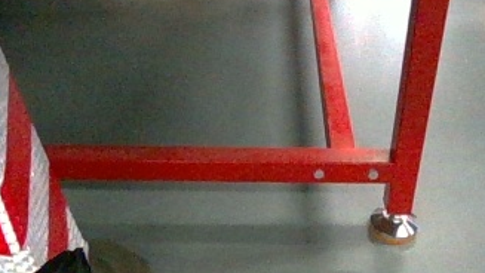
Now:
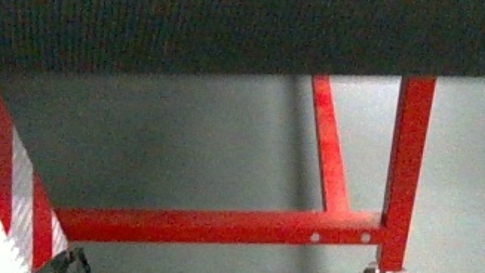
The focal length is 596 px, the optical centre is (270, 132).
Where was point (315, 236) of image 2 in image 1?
[319, 173]
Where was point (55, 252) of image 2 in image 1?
[34, 166]
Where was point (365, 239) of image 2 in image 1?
[373, 177]
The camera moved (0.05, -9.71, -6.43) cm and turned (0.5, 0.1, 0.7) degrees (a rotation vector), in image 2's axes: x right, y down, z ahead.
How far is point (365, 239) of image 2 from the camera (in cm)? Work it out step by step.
In image 1: (373, 177)
Lens distortion: small
With the camera's turn undone = (373, 177) rotated by (-0.5, -0.1, -0.7) degrees = (373, 181)
Shift in y = 181 - 239 = -58 px
Pixels from centre = 181 - 132 = 49 px
Depth = (focal length * move down - pixels from centre * move ahead) / shift = (596 * (-9.71) - 49 * (-6.43)) / (-58) = (-5787.16 - (-315.07)) / (-58) = -5472.09 / (-58) = 94.3 cm
